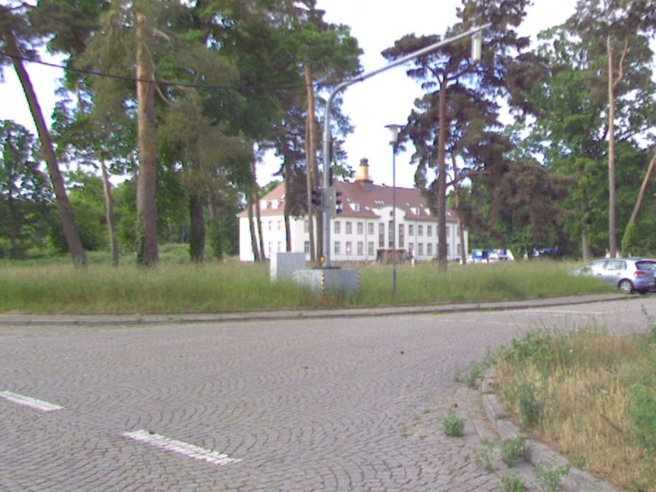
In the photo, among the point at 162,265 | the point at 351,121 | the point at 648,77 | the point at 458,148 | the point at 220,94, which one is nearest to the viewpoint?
the point at 162,265

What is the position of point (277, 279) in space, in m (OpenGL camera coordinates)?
(-1.38, -0.94, -22.73)

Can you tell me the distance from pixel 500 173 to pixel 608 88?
24.7 metres

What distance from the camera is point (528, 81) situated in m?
35.8

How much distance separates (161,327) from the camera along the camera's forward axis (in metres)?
19.3

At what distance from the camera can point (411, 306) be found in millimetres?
22843

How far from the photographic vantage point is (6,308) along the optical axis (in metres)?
21.8

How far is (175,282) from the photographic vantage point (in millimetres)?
22121

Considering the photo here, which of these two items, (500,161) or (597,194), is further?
(597,194)

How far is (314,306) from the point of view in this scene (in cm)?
2192

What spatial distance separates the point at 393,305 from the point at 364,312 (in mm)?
1367

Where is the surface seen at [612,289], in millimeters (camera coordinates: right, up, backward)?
(11423, -1708, -29298)

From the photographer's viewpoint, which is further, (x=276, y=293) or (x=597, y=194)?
(x=597, y=194)

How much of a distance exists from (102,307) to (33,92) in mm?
12208

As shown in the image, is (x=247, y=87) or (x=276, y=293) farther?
(x=247, y=87)

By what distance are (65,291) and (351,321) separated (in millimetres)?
8194

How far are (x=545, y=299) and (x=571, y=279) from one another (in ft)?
9.62

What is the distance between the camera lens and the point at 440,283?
24.4 m

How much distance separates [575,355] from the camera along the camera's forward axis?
8.83 meters

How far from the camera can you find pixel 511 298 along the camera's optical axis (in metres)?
24.9

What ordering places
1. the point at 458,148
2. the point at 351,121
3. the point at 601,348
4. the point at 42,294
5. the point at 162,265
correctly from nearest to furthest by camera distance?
the point at 601,348, the point at 42,294, the point at 162,265, the point at 458,148, the point at 351,121

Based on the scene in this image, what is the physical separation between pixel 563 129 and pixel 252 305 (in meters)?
61.4

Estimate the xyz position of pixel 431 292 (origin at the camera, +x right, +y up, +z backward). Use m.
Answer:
(3.38, -1.47, -24.22)
